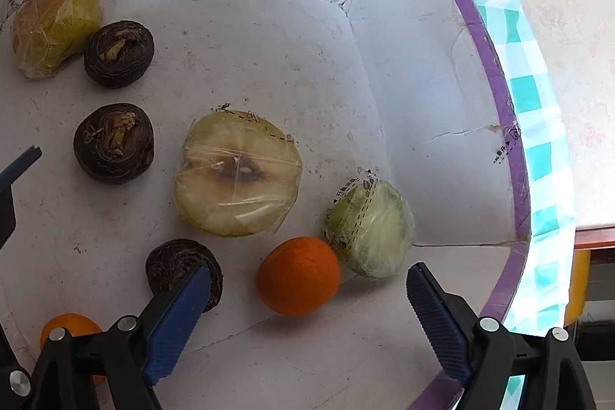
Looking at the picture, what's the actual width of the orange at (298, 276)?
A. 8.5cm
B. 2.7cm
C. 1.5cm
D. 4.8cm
D
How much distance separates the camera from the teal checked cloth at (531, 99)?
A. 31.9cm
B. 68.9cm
A
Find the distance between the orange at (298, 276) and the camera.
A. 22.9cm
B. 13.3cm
B
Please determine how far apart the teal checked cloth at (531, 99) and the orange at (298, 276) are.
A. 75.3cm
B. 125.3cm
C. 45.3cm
C
